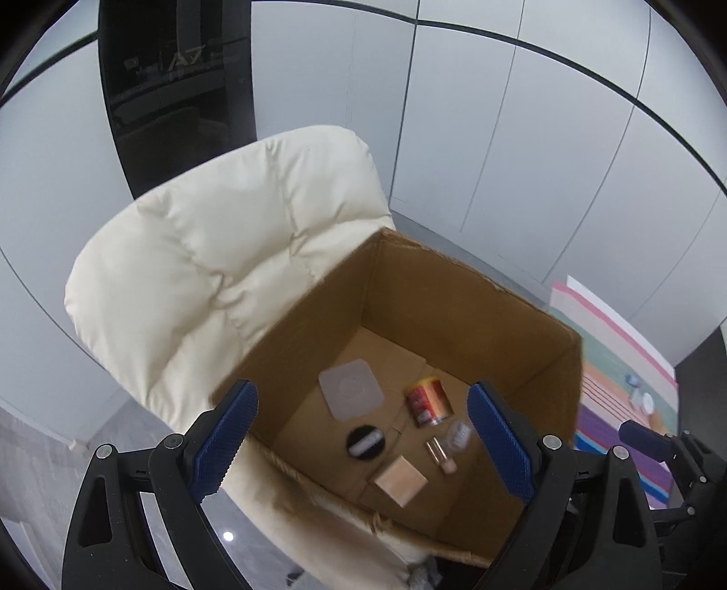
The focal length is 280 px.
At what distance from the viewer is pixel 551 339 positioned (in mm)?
288

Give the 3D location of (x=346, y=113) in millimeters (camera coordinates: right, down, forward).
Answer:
(-55, -680, 804)

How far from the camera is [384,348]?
18.16 inches

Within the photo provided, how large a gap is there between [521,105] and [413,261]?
91.6cm

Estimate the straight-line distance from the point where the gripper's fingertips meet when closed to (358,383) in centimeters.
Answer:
27.3

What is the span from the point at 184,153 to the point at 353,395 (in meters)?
0.658

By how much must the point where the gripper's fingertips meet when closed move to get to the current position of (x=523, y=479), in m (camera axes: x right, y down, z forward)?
(0.047, 0.015, -0.071)

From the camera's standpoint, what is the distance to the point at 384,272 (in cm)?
37.1

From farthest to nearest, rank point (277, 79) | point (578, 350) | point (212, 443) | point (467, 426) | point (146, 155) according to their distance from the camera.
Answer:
point (277, 79) > point (146, 155) > point (467, 426) > point (578, 350) > point (212, 443)

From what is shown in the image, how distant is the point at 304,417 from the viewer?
1.248ft

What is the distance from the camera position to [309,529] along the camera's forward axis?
21.6 cm

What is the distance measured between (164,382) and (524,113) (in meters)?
1.216

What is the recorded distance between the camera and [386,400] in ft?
1.329

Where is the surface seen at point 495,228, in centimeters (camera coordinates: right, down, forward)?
(59.1, -35.1, 110.5)

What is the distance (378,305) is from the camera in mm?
420

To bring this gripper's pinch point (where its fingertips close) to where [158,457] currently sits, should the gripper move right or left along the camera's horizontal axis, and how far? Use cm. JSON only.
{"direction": "left", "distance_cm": 5.8}

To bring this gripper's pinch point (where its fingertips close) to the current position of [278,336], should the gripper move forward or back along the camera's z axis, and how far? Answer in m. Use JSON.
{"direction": "forward", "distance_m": 0.106}

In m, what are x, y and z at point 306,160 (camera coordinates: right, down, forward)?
(-0.081, -0.215, 0.362)

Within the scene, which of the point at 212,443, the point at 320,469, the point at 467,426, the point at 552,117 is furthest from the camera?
the point at 552,117

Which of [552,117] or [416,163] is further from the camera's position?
[416,163]

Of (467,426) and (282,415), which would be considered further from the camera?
(467,426)

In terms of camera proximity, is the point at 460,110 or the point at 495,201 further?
the point at 495,201

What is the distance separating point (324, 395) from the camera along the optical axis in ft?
1.245

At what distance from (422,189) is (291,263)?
40.94 inches

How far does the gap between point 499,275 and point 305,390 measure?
1133 mm

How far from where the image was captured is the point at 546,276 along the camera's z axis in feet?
3.430

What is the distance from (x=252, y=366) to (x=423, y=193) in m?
1.257
